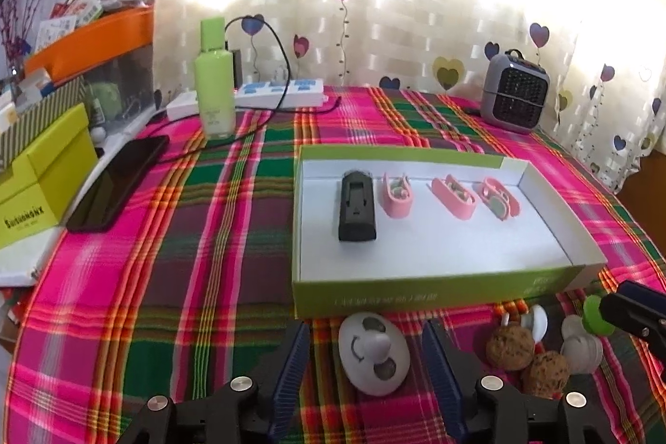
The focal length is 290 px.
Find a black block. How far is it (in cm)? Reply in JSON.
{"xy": [357, 211], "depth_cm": 20.4}
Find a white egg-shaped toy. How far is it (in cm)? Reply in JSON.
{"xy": [374, 354], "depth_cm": 13.5}
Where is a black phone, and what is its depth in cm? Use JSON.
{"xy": [118, 183], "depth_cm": 22.3}
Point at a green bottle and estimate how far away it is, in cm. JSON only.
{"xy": [215, 80], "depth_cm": 25.8}
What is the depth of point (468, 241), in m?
0.227
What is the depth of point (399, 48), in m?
0.471
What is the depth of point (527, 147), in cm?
40.1
